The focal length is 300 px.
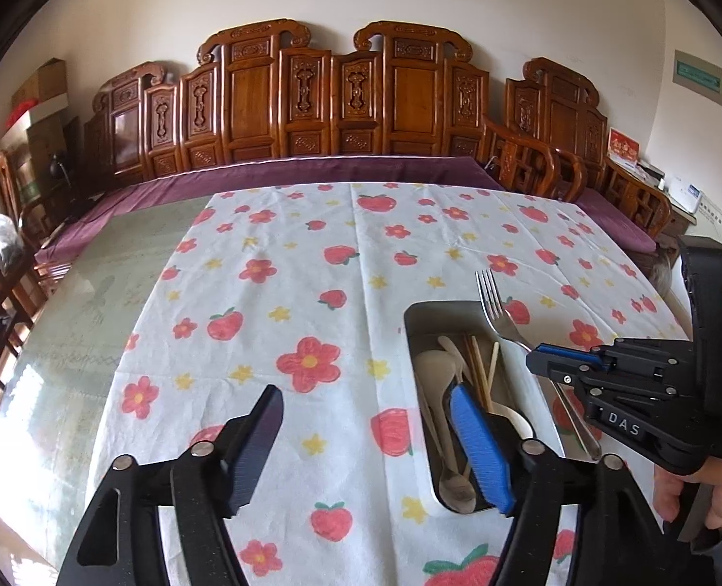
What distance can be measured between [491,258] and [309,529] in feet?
1.506

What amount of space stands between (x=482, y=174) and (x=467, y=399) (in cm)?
117.8

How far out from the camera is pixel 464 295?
1.299ft

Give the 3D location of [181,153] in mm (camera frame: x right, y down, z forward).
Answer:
(-847, -670, 1115)

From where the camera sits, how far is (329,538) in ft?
0.595

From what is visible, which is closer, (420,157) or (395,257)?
(395,257)

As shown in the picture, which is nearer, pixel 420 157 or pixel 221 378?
pixel 221 378

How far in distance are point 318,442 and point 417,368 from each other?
0.389 feet

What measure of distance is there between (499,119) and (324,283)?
1329 mm

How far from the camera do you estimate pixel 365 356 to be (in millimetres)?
320

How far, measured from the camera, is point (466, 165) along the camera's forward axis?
113.4 cm

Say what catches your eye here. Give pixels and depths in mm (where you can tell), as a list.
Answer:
- tablecloth (321, 283): 406 mm
- steel fork (495, 302)
- metal spoon (458, 487): 210 mm
- steel tray (410, 322)

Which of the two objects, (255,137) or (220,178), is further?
(255,137)

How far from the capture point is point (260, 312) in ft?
1.195

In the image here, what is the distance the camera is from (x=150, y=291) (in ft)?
1.291

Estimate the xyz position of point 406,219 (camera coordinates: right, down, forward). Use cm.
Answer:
(8.4, -13.8, 54.3)

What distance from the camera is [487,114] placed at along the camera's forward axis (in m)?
1.113

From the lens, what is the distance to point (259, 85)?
101.3cm
